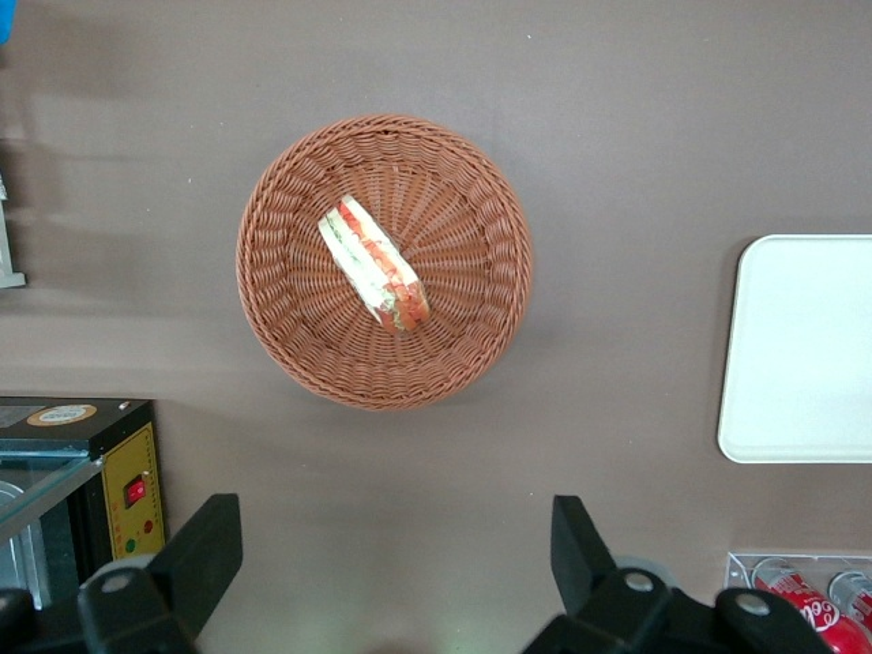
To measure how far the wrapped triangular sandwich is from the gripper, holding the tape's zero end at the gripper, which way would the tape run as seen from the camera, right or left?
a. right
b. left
b
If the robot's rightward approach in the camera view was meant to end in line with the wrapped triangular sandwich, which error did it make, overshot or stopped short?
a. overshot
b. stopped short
a
